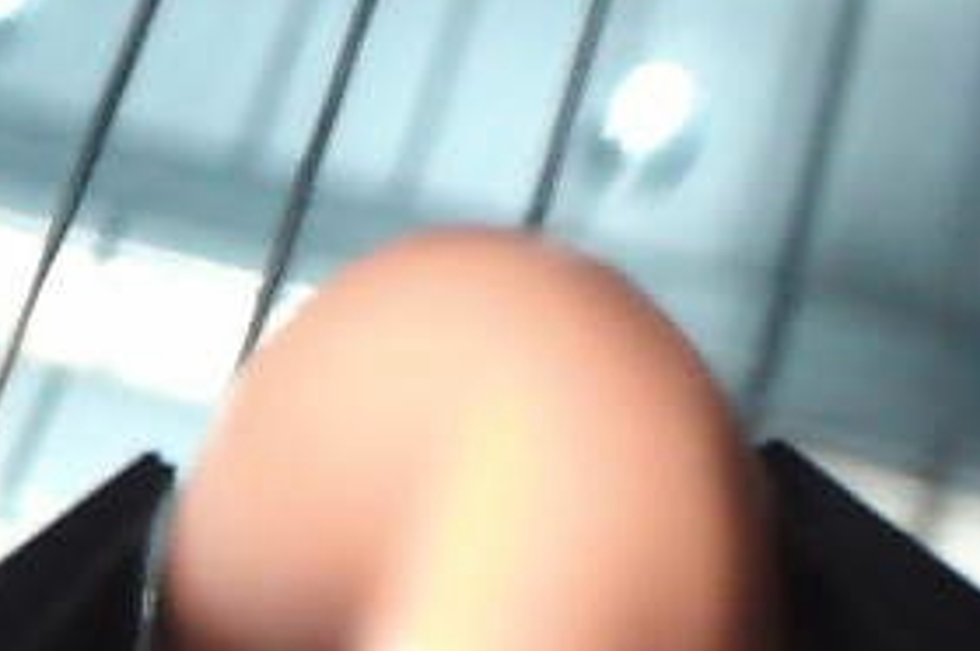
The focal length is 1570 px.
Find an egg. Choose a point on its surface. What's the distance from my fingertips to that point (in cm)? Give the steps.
Where the fingertips would meet: pixel (470, 500), depth ≈ 12.3 cm
Egg: pixel (467, 631), depth ≈ 8.9 cm
Forward = object depth − fingertip depth = 8.9 − 12.3 = -3.4 cm
Right of the fingertips ≈ 0.0 cm
Down from the fingertips ≈ -0.1 cm
Straight-line distance = √(forward² + right² + down²) = √((-3.4)² + 0.0² + (-0.1)²) = 3.4 cm
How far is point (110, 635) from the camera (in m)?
0.102
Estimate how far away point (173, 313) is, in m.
0.196
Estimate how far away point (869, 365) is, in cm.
18.9
